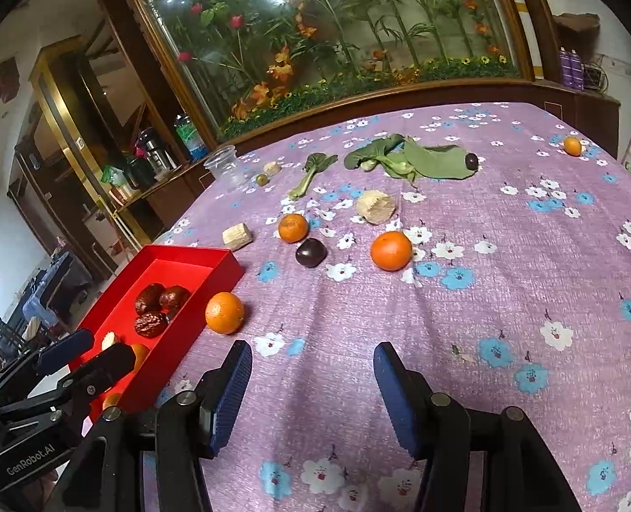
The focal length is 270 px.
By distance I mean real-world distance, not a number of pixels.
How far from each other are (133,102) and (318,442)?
2.459 meters

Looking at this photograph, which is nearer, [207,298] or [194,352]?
[194,352]

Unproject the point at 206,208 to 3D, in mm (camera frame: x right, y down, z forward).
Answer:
(-231, -104, 531)

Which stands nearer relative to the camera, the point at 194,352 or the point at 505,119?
the point at 194,352

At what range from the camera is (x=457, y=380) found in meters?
0.128

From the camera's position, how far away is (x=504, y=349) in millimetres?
128

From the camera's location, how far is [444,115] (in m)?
0.478

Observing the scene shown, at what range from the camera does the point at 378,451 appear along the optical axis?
0.372 ft

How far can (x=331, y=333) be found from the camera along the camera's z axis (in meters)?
0.189

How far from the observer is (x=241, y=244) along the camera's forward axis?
330 millimetres

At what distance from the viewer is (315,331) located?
0.642ft

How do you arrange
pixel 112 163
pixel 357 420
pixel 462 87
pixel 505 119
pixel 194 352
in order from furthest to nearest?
1. pixel 112 163
2. pixel 462 87
3. pixel 505 119
4. pixel 194 352
5. pixel 357 420

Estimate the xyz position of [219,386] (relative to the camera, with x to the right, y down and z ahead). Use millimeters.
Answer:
(-33, 44, 79)

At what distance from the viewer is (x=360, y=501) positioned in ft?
0.305

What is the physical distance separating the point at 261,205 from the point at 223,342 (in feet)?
0.830

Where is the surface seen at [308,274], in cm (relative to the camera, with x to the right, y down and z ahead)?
(-0.6, 1.7, 24.8)

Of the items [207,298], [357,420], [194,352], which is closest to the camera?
[357,420]

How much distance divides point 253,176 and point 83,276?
395.0 centimetres

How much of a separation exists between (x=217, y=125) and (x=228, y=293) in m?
1.517

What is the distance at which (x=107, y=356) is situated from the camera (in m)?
0.105

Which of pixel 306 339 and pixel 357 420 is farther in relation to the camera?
pixel 306 339

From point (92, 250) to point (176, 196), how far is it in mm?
2466

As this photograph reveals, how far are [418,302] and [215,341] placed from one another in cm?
17.8
